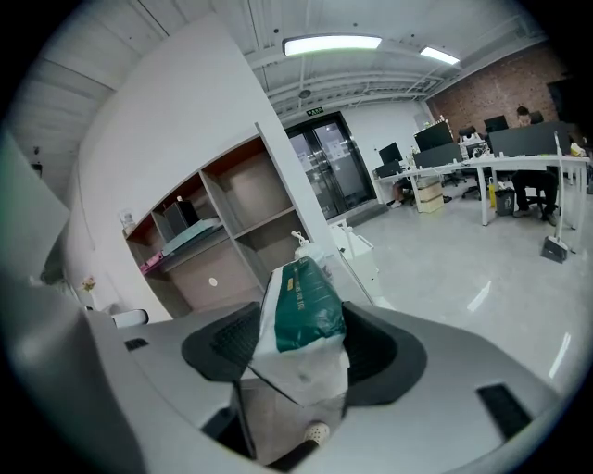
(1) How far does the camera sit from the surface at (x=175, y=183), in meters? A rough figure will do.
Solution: Approximately 0.52 meters.
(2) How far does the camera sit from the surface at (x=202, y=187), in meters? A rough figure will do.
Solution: Approximately 0.54 meters.
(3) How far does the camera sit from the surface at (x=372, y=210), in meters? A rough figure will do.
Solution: Approximately 3.03 meters.
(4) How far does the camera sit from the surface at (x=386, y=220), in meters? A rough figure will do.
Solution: Approximately 2.46 meters.
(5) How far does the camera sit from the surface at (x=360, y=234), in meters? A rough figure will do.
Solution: Approximately 2.42 meters.
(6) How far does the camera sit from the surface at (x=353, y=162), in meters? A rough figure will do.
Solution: Approximately 3.04 meters.
